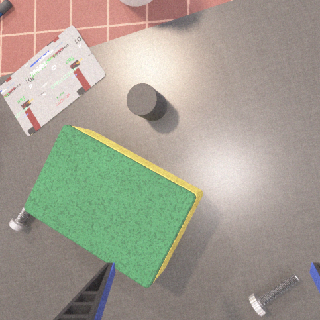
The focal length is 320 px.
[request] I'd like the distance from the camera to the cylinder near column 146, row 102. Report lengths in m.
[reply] The camera is 0.22 meters from the cylinder near column 146, row 102.
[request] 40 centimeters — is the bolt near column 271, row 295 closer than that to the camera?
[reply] Yep.
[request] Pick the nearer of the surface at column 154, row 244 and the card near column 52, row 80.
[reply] The surface at column 154, row 244.
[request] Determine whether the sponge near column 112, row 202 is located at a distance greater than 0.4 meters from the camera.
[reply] Nope.
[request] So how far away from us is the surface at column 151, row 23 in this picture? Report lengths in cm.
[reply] 25 centimeters.
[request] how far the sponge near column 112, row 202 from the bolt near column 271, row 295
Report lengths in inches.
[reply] approx 5 inches
